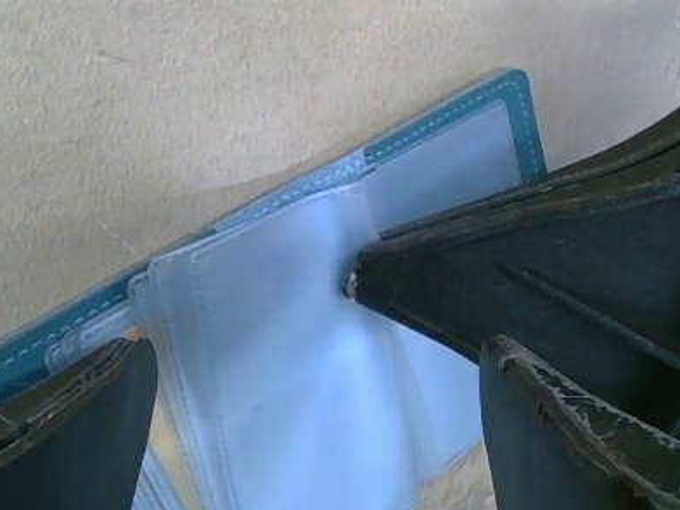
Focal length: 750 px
Q: How far away from the viewer does the surface at (225,40) sit?
A: ~6.3 inches
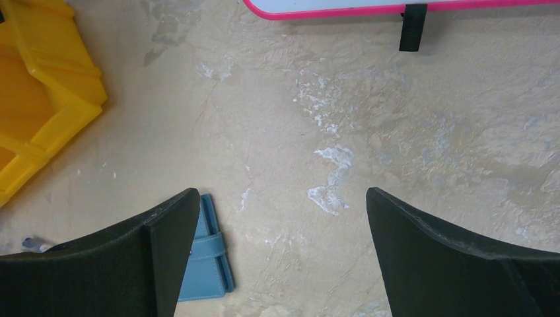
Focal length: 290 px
Q: How far away from the viewer does the surface at (479,218) sit?
A: ~8.1 inches
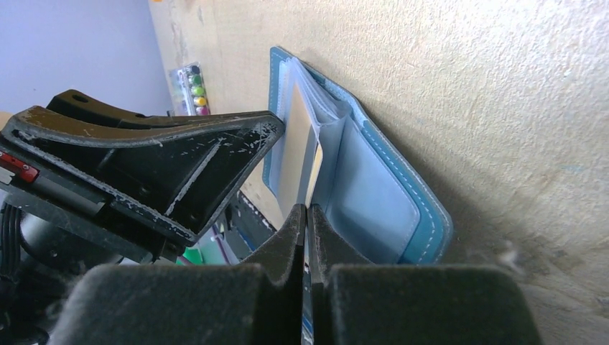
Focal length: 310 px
Q: How far away from the viewer does the surface at (198,34) sit?
A: ~12.9 inches
